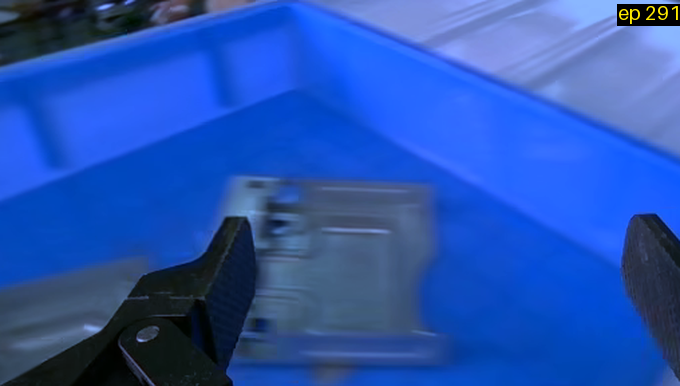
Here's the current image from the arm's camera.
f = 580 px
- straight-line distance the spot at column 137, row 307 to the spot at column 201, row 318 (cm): 1.3
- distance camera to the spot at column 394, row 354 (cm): 27.8
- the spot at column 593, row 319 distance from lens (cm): 29.2
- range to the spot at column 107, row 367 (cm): 10.9
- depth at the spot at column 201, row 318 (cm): 12.4
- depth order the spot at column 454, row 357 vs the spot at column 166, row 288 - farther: spot at column 454, row 357
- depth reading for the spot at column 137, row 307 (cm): 12.1
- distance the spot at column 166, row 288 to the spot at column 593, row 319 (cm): 24.1
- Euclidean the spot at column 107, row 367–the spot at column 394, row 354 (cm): 18.8
